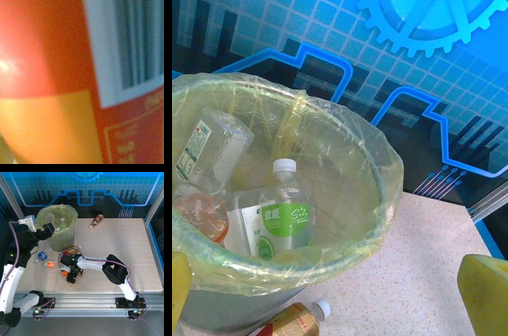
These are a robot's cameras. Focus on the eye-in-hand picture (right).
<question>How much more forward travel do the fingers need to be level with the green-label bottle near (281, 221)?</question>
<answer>Roughly 0.20 meters.</answer>
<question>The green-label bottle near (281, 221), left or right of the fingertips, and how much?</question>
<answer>0.05 meters left or so.</answer>
